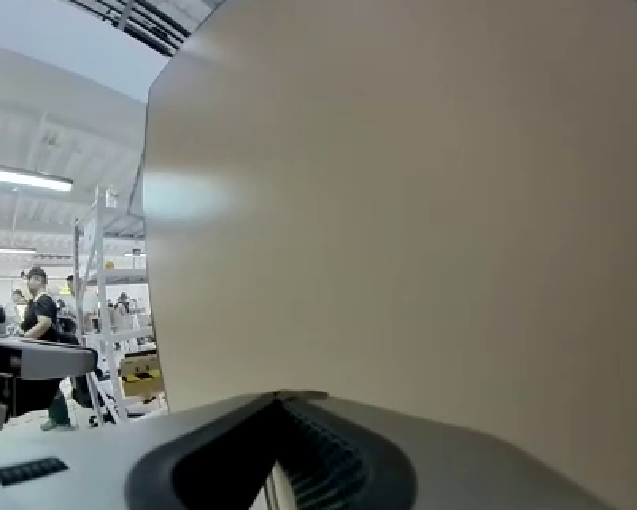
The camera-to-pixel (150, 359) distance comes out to 1.26 metres.
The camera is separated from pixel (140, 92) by 1.20 metres.
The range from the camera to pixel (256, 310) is 0.27 metres.
